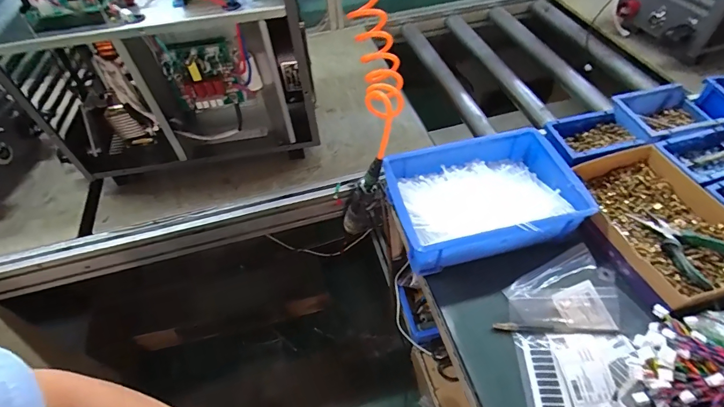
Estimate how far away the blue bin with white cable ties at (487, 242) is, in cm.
66.8
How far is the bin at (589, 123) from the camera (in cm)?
72.5
